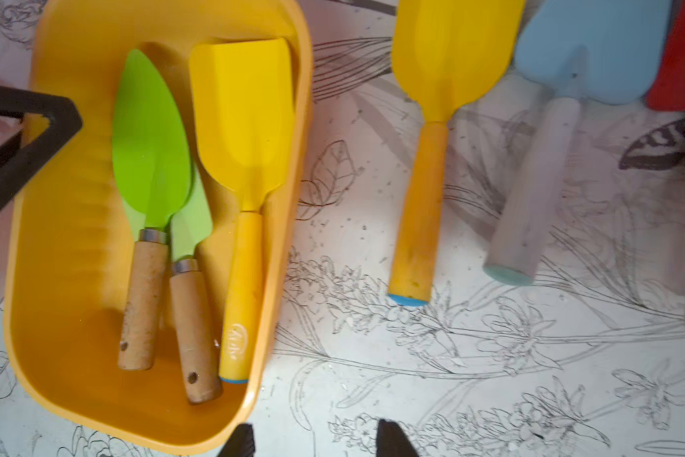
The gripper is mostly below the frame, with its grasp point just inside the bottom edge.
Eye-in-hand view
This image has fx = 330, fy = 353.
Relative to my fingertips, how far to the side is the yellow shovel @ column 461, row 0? right 0.084 m
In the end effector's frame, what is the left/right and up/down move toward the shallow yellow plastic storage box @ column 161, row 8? left 0.096 m and up 0.122 m
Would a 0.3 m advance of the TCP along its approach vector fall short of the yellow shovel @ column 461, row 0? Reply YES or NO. NO
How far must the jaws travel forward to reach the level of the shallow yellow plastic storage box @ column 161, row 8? 0.180 m
